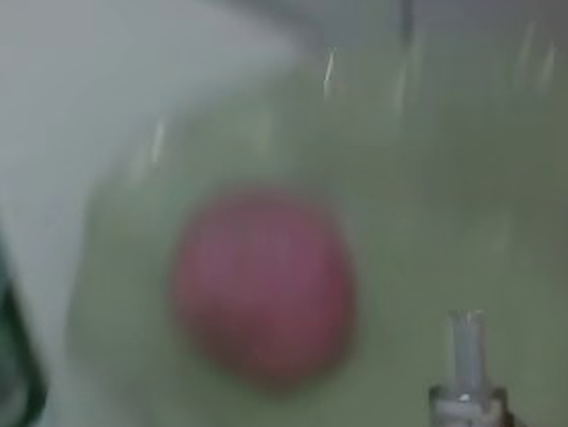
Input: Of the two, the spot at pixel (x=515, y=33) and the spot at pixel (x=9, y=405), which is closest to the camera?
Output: spot at pixel (x=9, y=405)
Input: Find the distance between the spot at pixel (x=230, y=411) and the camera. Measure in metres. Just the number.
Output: 0.436
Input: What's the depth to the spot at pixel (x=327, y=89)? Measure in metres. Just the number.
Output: 0.499
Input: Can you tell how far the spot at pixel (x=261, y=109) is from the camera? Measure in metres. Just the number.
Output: 0.496
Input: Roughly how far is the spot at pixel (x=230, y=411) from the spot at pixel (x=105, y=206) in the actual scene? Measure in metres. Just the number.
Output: 0.088
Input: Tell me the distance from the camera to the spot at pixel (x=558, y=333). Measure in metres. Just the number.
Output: 0.448
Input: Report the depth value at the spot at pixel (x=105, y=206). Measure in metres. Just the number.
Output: 0.451
